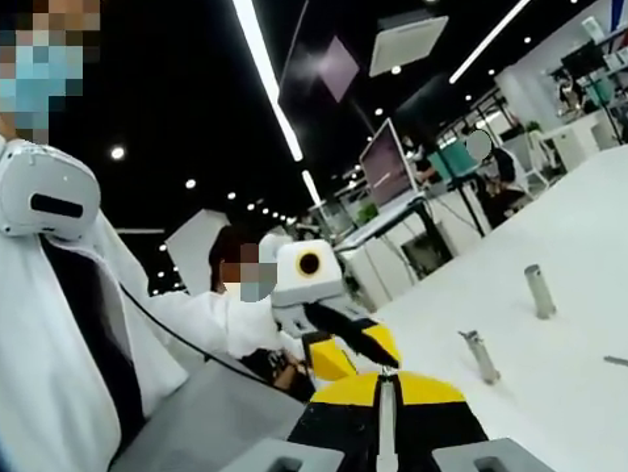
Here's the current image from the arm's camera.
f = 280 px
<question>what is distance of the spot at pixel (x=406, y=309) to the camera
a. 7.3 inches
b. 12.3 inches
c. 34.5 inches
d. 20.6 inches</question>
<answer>d</answer>
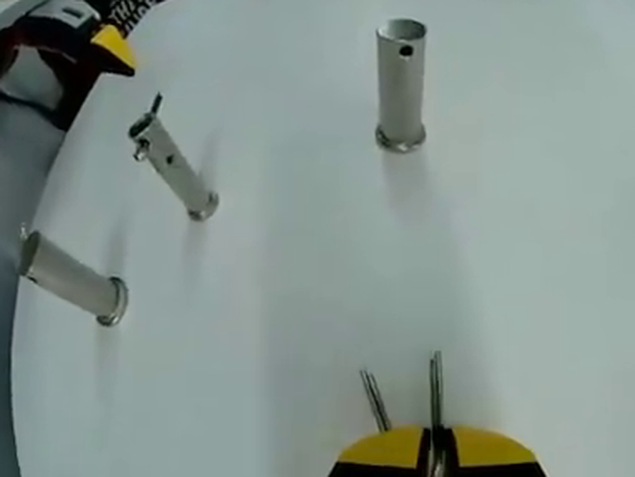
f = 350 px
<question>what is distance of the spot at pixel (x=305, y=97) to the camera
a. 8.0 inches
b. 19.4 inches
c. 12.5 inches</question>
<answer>a</answer>
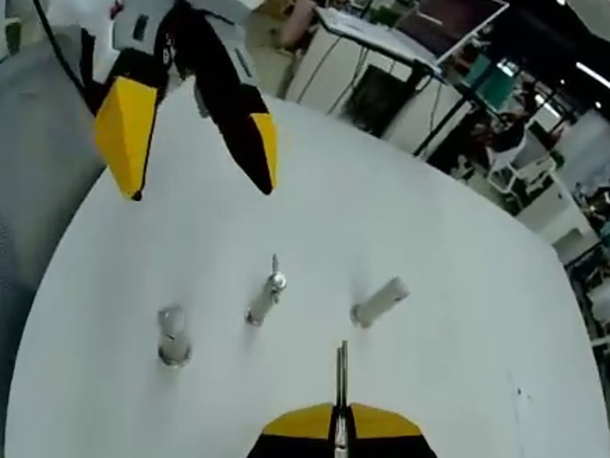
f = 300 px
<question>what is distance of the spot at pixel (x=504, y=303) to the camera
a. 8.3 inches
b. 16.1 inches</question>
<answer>b</answer>
